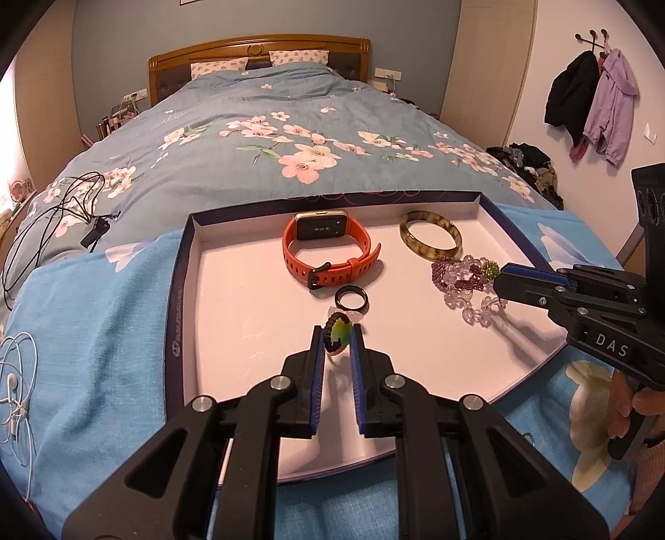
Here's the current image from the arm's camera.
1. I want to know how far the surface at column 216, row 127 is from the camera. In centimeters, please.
Roughly 51.5cm.
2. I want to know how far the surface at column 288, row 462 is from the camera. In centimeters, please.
Close to 10.0cm.
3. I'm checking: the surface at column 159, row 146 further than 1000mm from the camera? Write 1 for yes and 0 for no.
0
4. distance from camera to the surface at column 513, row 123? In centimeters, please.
That's 132.2cm.
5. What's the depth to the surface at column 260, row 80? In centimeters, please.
Around 127.3cm.
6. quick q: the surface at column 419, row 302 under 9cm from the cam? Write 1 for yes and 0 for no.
0
